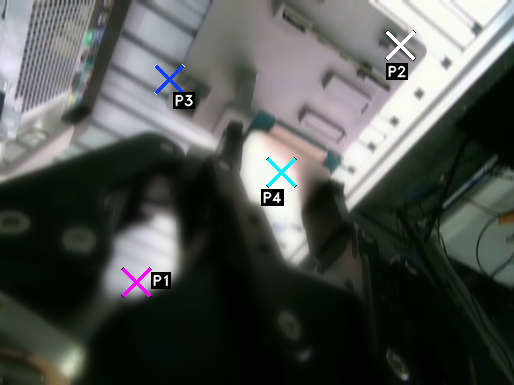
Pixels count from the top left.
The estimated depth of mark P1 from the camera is 21.9 inches.
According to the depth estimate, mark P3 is 14.4 inches from the camera.
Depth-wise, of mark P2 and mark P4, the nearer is mark P4.
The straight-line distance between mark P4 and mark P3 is 10.9 inches.
